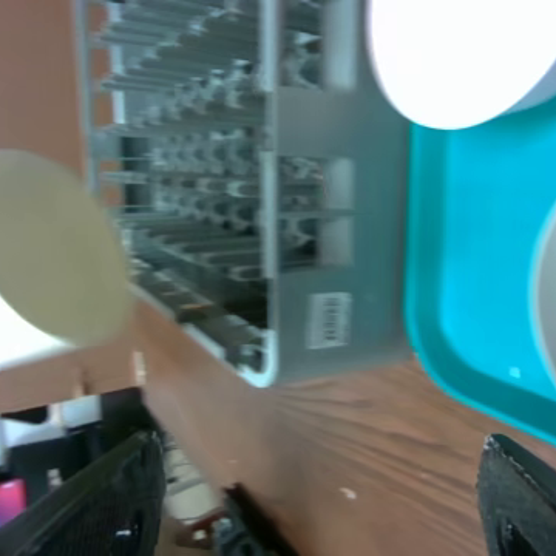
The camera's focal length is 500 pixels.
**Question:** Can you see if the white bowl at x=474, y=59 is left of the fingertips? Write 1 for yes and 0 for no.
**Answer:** 0

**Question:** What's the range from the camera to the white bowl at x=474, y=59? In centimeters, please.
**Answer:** 22.4 cm

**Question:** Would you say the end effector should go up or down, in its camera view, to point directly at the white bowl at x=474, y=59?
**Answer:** Up

